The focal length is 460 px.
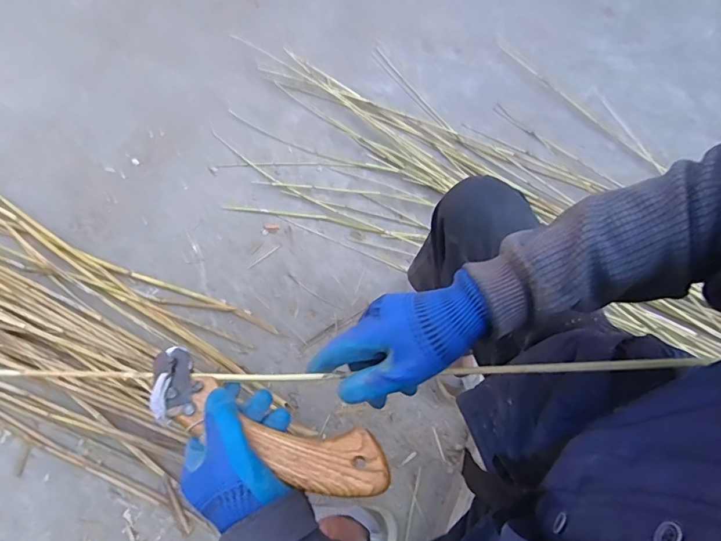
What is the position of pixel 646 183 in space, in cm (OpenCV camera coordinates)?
(22.6, -6.9, 36.4)

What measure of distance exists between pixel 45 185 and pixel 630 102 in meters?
1.43

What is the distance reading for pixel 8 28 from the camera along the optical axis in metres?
1.32

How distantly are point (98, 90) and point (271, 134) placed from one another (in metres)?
0.51

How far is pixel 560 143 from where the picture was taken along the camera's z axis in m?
1.09

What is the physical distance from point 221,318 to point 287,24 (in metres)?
0.88

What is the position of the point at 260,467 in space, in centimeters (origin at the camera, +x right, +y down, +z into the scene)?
(-7.6, 15.0, 35.0)

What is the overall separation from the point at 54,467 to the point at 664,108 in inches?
61.80

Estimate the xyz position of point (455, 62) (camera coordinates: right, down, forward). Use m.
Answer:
(0.252, -0.550, 1.217)

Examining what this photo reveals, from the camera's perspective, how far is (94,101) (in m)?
1.23

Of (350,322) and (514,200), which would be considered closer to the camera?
(514,200)

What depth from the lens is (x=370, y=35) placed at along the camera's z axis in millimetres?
1257

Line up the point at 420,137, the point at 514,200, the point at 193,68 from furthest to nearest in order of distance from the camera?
the point at 193,68
the point at 420,137
the point at 514,200

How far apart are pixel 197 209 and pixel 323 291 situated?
1.218 feet

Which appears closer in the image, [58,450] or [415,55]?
[58,450]

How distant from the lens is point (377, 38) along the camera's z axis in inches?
49.15

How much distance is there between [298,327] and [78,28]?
110.9 cm

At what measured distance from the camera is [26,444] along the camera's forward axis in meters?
0.92

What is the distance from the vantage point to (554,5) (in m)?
1.25

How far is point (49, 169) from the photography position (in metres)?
1.14

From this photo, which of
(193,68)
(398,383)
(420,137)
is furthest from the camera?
(193,68)

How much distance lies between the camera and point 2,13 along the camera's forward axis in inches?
52.92

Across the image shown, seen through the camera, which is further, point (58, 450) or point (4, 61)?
point (4, 61)
